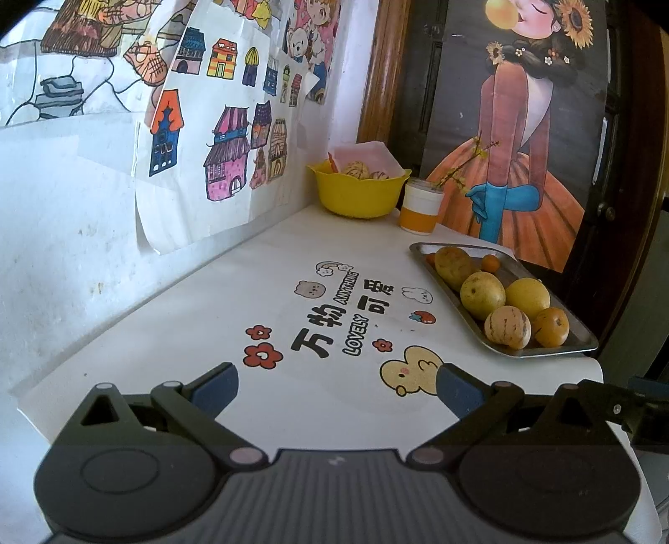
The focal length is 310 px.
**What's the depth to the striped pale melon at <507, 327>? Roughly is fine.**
27 centimetres

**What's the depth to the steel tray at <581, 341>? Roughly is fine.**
30 centimetres

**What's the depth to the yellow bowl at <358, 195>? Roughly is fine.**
57 centimetres

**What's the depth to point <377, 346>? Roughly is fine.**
27 centimetres

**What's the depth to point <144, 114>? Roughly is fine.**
19 centimetres

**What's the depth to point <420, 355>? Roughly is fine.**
27 centimetres

